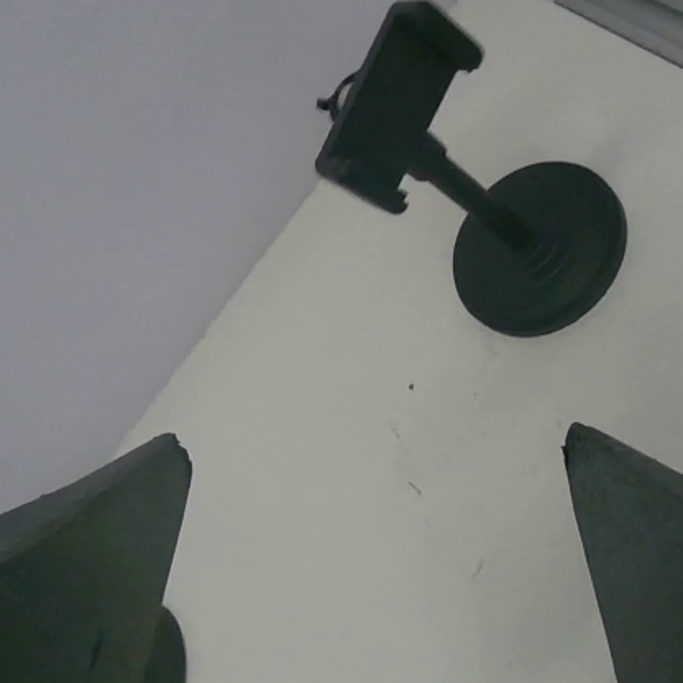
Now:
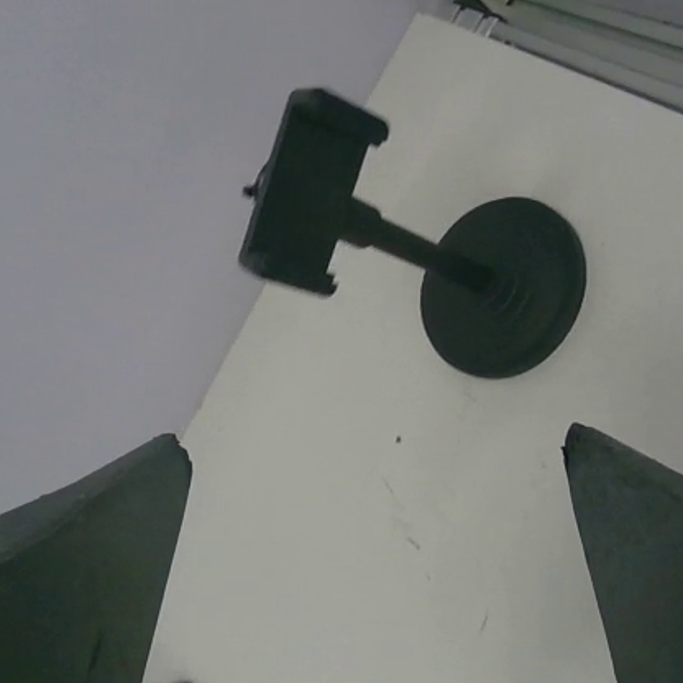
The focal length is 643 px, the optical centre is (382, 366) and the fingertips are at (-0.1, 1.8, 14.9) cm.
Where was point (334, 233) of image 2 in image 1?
[406, 158]
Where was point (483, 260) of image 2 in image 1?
[527, 217]
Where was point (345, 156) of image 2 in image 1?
[434, 77]
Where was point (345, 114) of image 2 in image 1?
[446, 31]
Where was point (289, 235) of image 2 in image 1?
[369, 146]
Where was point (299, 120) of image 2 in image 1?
[400, 29]
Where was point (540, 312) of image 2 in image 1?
[576, 277]
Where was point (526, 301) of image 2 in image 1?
[563, 263]
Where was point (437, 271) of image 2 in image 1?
[482, 221]
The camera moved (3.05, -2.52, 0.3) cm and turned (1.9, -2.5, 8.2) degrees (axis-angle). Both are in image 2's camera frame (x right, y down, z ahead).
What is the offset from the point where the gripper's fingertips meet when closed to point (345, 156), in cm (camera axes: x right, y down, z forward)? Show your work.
Match in image 1: (434, 77)
Lens distortion: small
With the camera's turn undone = (434, 77) rotated by (-1.9, 2.5, -8.2) degrees = (421, 95)
Shift in x = 421 - 345 = 76 px
Pixels from centre = 421 - 382 = 39 px
Depth = (focal length * move right - pixels from centre * move ahead) / shift = (643 * 3.05 - 39 * 0.3) / 76 = (1961.15 - 11.7) / 76 = 1949.45 / 76 = 25.7 cm
Right of the camera = (x - centre x) * depth / focal length = (345 - 382) * 25.7 / 643 = -1.5 cm
Down from the camera = (y - centre y) * depth / focal length = (156 - 366) * 25.7 / 643 = -8.4 cm
From the fingertips = (right, down, depth) - fingertips = (-1.5, -8.4, 25.7) - (-0.1, 1.8, 14.9) = (-1.4, -10.2, 10.8) cm
Between the fingers? no
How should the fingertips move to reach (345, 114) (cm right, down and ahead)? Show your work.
Match in image 1: (446, 31)
Lens distortion: small
With the camera's turn undone = (446, 31) rotated by (-1.9, 2.5, -8.2) degrees = (427, 49)
Shift in x = 427 - 345 = 82 px
Pixels from centre = 427 - 382 = 45 px
Depth = (focal length * move right - pixels from centre * move ahead) / shift = (643 * 3.05 - 45 * 0.3) / 82 = (1961.15 - 13.5) / 82 = 1947.65 / 82 = 23.8 cm
Right of the camera = (x - centre x) * depth / focal length = (345 - 382) * 23.8 / 643 = -1.4 cm
Down from the camera = (y - centre y) * depth / focal length = (114 - 366) * 23.8 / 643 = -9.3 cm
From the fingertips = (right, down, depth) - fingertips = (-1.4, -9.3, 23.8) - (-0.1, 1.8, 14.9) = (-1.3, -11.1, 8.9) cm
Between the fingers? no
